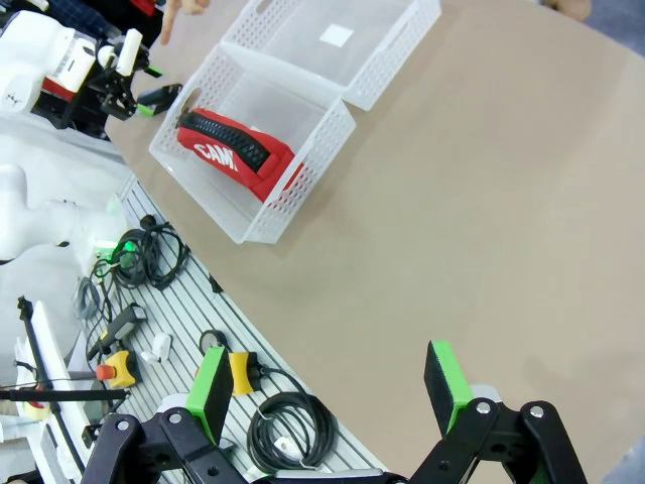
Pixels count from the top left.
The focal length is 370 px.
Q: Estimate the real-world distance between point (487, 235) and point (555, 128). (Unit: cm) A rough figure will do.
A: roughly 15 cm
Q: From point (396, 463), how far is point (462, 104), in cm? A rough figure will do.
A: roughly 43 cm
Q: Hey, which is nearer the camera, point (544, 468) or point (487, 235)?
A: point (544, 468)
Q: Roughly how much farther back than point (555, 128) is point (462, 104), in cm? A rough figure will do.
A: roughly 6 cm
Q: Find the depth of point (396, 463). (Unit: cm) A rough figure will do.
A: roughly 36 cm
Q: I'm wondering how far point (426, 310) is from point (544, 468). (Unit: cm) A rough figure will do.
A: roughly 32 cm
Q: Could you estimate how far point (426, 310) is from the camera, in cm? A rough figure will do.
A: roughly 38 cm
